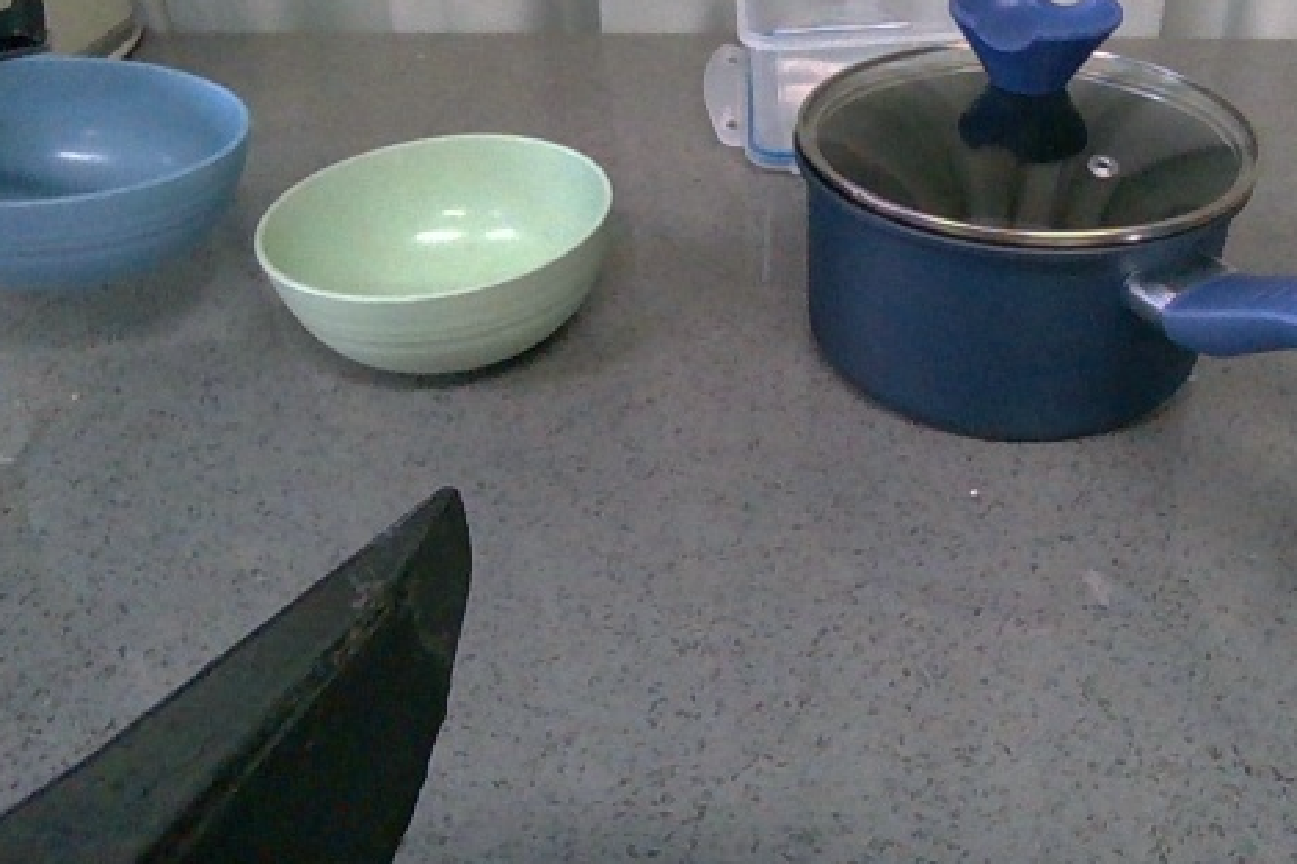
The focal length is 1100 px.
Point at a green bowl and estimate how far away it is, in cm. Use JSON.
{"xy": [429, 258], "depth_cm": 48.5}
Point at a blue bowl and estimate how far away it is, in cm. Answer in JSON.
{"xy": [114, 155], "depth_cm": 49.5}
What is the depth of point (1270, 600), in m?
0.33
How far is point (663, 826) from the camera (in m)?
0.27
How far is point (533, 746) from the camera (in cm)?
29.1
